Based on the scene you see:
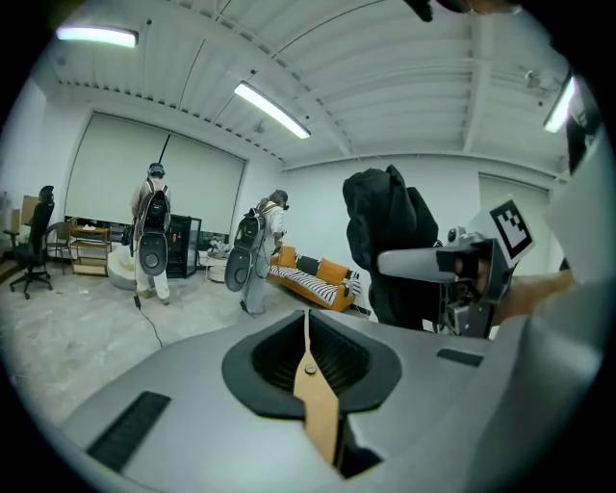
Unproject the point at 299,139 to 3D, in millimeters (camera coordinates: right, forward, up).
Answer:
(-121, 2495, 2019)

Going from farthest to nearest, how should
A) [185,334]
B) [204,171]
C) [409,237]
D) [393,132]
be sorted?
[204,171]
[393,132]
[185,334]
[409,237]

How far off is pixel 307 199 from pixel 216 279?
2403 mm

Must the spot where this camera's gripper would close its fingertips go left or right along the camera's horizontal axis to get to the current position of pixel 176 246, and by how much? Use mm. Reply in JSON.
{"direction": "left", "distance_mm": 2127}

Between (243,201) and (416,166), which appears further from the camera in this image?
(243,201)

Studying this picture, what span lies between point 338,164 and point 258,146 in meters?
1.920

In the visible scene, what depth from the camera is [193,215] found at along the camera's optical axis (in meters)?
2.458

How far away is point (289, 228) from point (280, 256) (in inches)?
30.14

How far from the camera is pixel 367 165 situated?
7.680 ft

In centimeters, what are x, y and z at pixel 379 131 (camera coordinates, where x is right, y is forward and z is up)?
(114.3, 179.2, 172.4)

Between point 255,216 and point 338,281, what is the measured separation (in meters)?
1.602

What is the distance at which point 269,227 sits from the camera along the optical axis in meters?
1.475

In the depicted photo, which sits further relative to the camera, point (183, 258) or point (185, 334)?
point (183, 258)

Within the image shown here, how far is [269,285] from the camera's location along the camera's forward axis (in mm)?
2663

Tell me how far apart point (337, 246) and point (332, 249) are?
0.110 m

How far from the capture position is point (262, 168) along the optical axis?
3.224 m

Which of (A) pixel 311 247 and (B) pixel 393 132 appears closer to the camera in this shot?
(B) pixel 393 132

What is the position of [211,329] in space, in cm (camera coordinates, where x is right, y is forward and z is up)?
(-93.8, 116.4, -86.9)

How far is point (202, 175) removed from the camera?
7.977 feet

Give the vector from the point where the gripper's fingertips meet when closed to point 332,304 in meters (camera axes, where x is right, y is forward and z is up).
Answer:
(0.340, 1.694, -0.768)

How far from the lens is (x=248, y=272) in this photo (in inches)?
58.83

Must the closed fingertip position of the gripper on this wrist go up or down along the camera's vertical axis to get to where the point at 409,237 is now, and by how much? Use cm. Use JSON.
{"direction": "up", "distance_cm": 5.8}

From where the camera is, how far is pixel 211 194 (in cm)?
265.6

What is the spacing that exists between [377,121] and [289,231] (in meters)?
2.710

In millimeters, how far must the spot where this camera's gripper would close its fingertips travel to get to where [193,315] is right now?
1859

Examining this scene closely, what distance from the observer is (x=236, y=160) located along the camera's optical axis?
2.910m

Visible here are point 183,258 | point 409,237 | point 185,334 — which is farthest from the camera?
point 183,258
